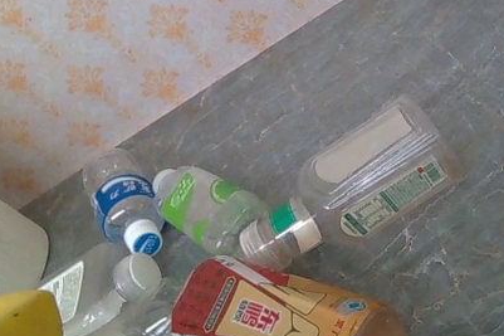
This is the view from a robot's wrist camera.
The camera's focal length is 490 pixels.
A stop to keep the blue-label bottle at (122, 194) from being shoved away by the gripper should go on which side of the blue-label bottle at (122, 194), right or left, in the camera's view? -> left
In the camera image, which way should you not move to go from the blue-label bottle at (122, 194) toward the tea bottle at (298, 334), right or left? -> left
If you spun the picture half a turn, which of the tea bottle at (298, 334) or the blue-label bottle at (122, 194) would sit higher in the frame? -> the tea bottle
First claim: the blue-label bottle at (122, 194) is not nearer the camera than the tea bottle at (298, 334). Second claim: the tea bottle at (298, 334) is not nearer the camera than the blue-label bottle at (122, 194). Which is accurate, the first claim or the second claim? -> the first claim
